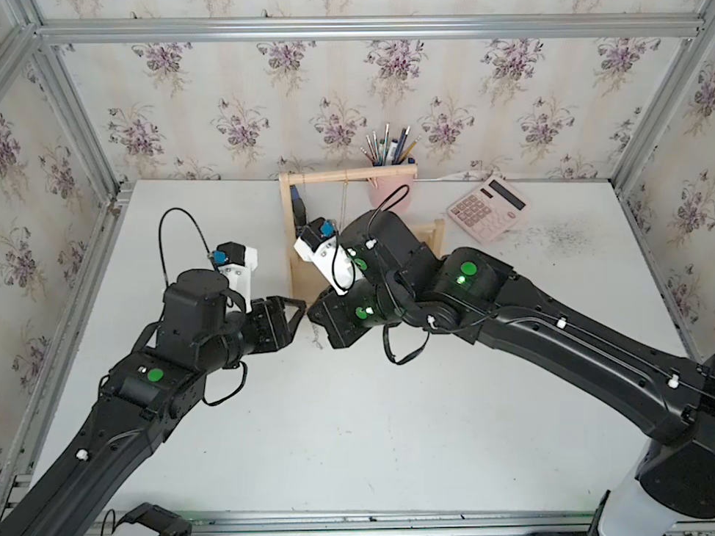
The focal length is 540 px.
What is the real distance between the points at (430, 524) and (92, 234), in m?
0.899
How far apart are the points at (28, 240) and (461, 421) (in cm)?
82.3
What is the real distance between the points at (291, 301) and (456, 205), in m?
0.577
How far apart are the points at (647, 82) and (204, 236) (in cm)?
92.2
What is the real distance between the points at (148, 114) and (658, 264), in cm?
112.9
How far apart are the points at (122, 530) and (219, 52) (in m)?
0.800
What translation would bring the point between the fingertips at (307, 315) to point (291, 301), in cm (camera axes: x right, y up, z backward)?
-2.2, 1.9, 0.2
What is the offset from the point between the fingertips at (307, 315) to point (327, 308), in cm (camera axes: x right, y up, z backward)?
3.1, 2.3, 10.3
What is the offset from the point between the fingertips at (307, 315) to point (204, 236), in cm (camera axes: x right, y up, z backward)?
-12.9, 10.5, 3.2
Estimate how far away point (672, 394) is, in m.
0.435
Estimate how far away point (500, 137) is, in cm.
118.7
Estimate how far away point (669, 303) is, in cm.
109.2
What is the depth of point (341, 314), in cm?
62.7
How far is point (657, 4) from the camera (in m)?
0.961
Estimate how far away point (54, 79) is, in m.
1.009
